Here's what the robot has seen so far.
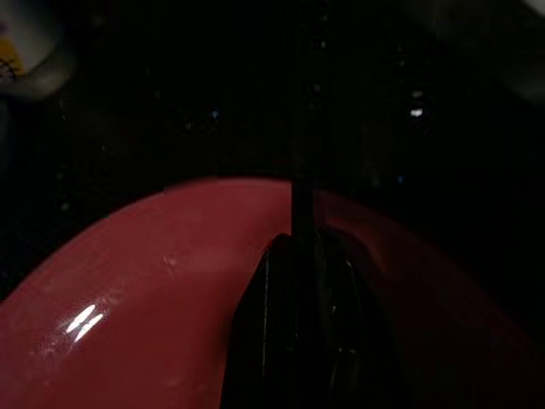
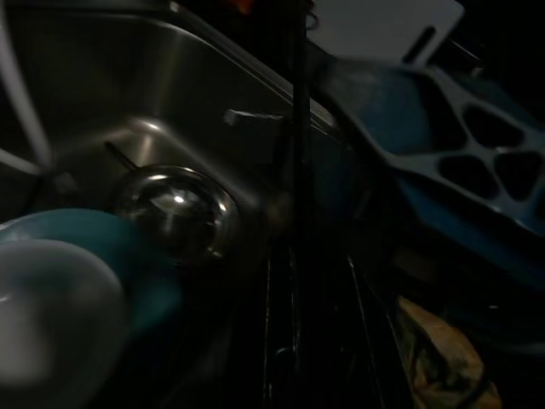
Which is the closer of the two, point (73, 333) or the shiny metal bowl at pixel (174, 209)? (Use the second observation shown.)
point (73, 333)
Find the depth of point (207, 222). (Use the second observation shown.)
470 millimetres
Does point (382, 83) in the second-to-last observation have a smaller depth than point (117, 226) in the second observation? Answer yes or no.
yes
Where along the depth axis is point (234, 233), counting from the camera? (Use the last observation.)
478 millimetres
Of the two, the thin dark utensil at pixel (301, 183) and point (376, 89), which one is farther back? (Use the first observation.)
point (376, 89)
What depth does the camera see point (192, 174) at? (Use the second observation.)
480 millimetres
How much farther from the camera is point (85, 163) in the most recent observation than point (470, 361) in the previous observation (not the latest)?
391 millimetres
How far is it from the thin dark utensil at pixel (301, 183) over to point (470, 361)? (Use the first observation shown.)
72 millimetres
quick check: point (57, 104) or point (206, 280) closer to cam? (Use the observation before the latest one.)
point (206, 280)
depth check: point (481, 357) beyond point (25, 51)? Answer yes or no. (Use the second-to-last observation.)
no
